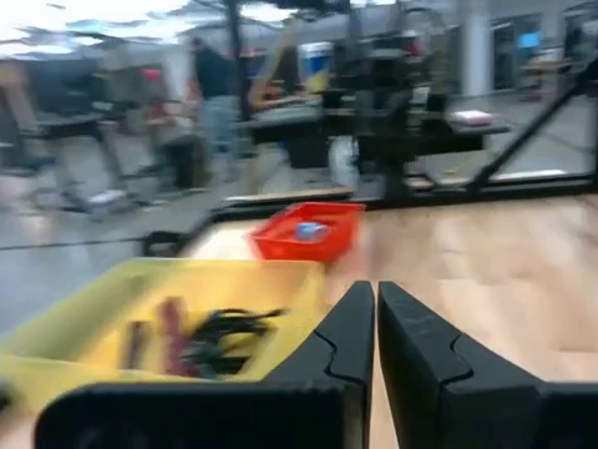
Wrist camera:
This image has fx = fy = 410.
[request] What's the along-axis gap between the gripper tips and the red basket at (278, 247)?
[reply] 0.391 metres
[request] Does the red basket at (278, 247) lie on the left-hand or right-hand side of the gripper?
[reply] Left
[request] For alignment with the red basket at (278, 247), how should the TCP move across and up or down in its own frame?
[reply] Left 0.090 metres, then down 0.148 metres
